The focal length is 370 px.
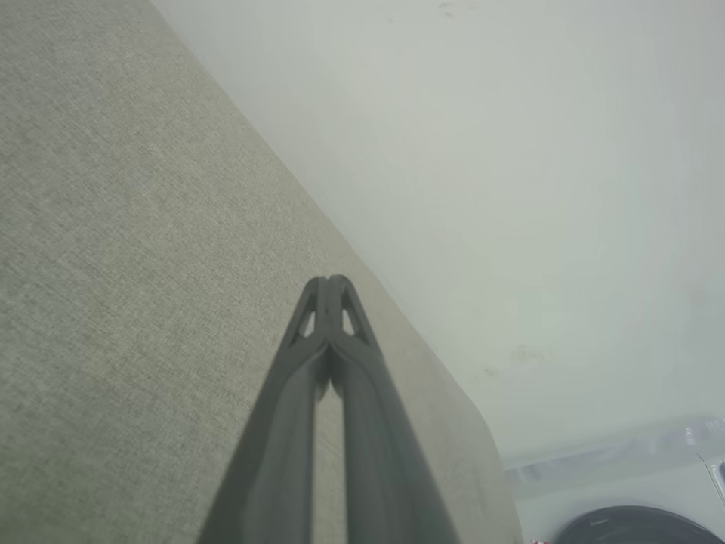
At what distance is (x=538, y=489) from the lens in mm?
1199

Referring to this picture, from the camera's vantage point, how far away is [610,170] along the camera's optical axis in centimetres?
61.8

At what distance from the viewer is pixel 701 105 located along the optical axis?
0.549 meters

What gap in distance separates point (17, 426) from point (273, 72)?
547mm

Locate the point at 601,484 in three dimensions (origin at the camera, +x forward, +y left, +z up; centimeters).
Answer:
(112.2, -71.1, -63.4)

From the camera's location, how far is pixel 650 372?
0.928 m

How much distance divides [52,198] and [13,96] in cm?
5.7

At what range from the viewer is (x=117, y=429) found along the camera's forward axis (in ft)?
0.484

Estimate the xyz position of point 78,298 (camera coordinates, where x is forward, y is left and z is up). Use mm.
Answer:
(153, 123, -11)

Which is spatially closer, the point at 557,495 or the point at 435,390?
the point at 435,390

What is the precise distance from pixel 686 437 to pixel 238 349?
1365 mm

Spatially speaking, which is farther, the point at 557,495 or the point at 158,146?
the point at 557,495

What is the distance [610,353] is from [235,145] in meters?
0.950

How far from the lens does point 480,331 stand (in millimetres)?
859

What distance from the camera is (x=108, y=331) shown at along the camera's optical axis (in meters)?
0.159

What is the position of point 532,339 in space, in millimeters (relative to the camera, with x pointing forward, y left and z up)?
(873, -392, -155)

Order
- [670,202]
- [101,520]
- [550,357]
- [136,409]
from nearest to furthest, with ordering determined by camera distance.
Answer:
[101,520]
[136,409]
[670,202]
[550,357]

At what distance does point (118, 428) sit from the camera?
0.149 metres

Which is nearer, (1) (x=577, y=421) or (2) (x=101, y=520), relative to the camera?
(2) (x=101, y=520)

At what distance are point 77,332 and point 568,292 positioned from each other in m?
0.834

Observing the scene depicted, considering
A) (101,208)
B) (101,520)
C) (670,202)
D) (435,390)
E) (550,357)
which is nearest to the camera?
(101,520)

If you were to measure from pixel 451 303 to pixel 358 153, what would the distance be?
38.6 cm

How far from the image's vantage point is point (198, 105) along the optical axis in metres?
0.301
